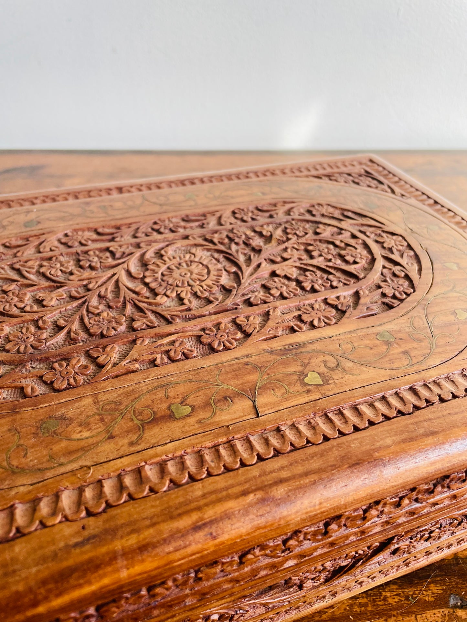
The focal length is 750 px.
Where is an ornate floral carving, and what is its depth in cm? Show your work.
Location: (67, 374)
Edge pixels: (44, 381), (90, 366)
Apparent span = √((90 - 44)² + (381 - 366)²) = 48 px
Physical span ≈ 2.0 cm
Distance = focal length · physical span / apparent span = 750 · 2.0 / 48 = 31.2 cm
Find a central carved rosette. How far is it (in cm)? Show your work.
Location: (184, 277)
Edge pixels: (144, 277), (224, 275)
Apparent span = √((224 - 144)² + (277 - 275)²) = 80 px
Physical span ≈ 4.0 cm
Distance = focal length · physical span / apparent span = 750 · 4.0 / 80 = 37.5 cm
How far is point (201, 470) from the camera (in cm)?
28.2
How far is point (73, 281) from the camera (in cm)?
36.8
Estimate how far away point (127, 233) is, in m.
0.409
